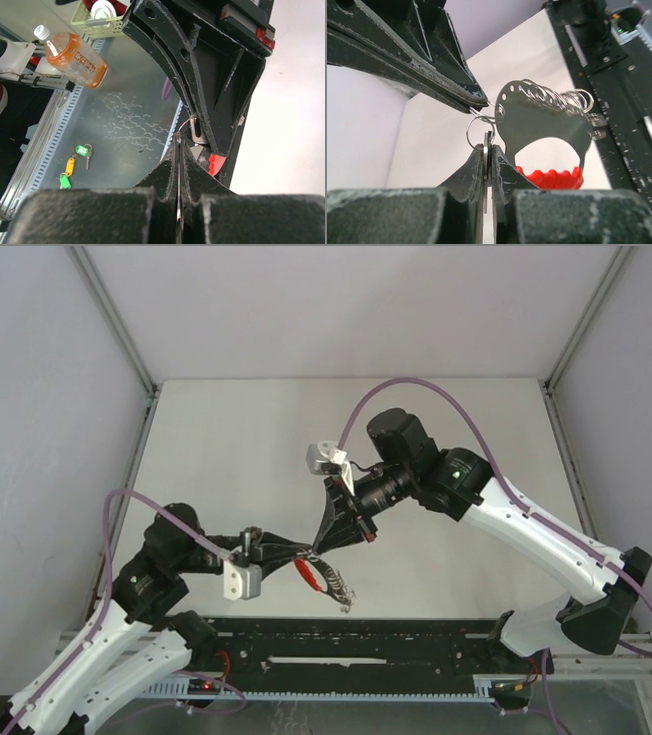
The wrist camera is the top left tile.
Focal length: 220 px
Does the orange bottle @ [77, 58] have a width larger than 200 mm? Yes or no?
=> No.
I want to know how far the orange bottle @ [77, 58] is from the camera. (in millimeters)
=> 555 mm.
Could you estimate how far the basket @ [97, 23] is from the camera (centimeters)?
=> 63.2 cm.
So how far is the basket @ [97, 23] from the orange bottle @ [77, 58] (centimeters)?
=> 14.9 cm.
